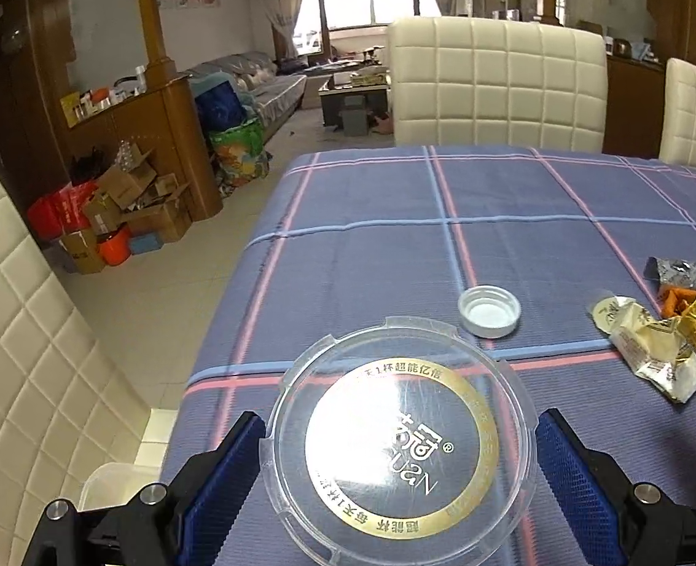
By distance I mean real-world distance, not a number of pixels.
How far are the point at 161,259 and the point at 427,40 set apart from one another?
187.2 cm

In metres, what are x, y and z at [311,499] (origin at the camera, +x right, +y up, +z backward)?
(-0.012, -0.061, -0.096)

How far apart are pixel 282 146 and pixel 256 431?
329.0cm

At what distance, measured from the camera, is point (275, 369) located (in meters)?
0.233

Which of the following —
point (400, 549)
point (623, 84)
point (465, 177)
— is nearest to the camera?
point (400, 549)

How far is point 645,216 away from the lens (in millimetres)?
324

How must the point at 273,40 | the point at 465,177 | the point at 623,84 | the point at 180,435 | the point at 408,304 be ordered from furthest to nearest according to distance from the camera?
the point at 273,40 > the point at 623,84 > the point at 465,177 > the point at 408,304 > the point at 180,435

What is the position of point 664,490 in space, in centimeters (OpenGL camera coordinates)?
(16.3, -10.6, -12.3)

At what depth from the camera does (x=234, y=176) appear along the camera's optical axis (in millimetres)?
2492

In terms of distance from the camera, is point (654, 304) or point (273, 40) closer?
point (654, 304)

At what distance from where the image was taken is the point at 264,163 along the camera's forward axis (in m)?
2.622

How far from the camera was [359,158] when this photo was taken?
496 mm

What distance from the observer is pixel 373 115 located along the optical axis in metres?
3.071

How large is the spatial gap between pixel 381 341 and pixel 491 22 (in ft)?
2.129

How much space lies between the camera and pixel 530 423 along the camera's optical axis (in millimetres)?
103

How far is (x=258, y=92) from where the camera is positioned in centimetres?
372.6

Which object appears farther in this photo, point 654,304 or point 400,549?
point 654,304

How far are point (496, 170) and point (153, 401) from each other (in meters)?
1.318

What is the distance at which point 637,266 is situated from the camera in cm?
26.2

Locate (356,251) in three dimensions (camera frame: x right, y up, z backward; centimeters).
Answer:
(0.7, 2.7, -32.2)

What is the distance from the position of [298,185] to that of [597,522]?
443mm

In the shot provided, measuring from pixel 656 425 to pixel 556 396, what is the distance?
2.69 inches

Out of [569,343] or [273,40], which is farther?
[273,40]
